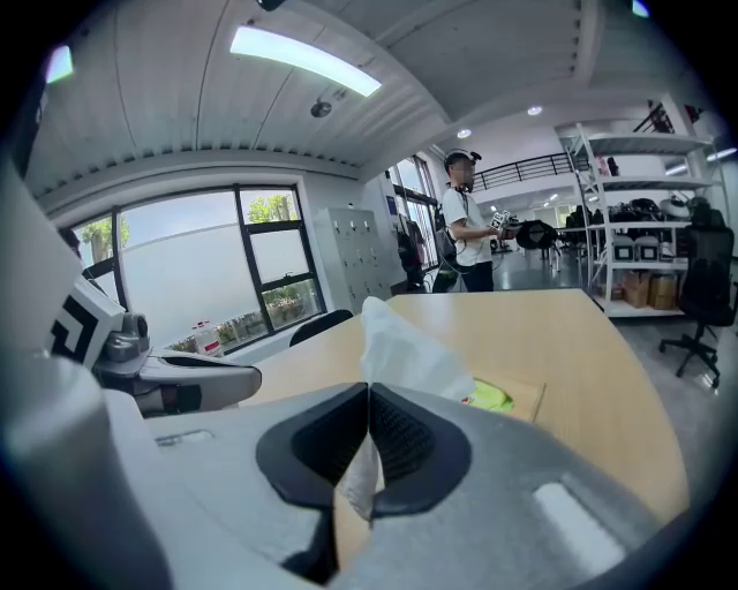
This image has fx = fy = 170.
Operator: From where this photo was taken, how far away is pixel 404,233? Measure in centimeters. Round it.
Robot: 298 centimeters.
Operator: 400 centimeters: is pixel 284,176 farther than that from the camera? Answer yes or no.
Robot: No.
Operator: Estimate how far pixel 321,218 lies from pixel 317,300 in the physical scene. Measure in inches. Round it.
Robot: 48 inches.
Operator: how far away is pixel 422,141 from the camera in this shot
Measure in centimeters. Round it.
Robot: 189 centimeters.
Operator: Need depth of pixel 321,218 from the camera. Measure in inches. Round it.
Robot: 83 inches.
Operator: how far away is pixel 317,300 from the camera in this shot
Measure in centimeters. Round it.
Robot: 265 centimeters.
